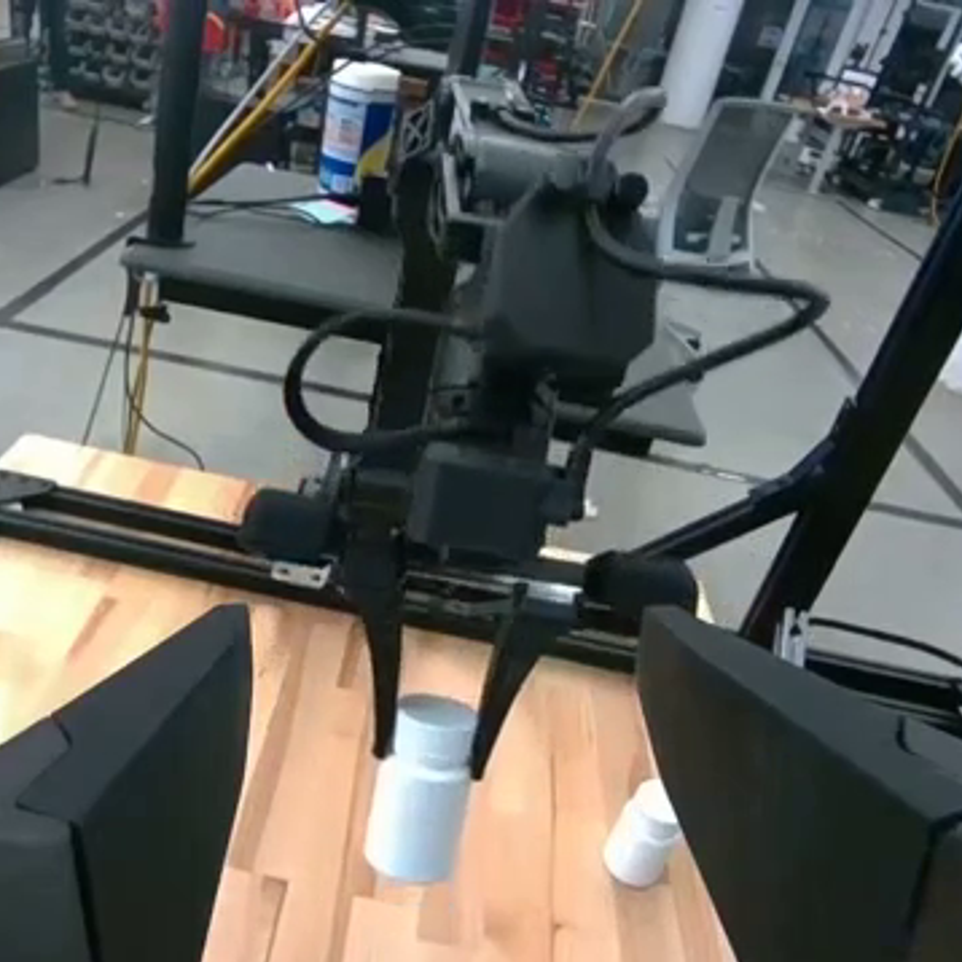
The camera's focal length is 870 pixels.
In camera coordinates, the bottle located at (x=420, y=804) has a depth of 35.4 centimeters.
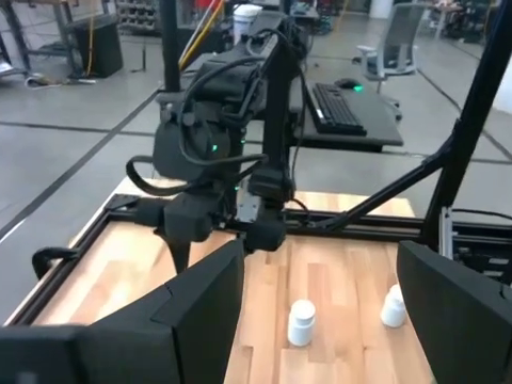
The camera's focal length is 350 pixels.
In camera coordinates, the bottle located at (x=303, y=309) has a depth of 52.8 centimeters.
